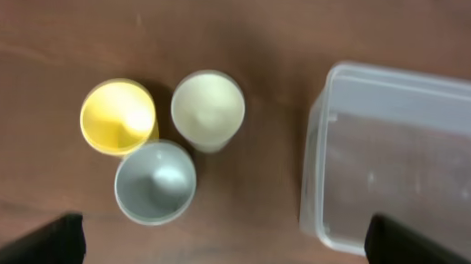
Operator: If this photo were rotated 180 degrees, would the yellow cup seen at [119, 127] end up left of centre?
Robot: no
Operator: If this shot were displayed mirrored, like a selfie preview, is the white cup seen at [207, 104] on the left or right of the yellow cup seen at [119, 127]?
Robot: left
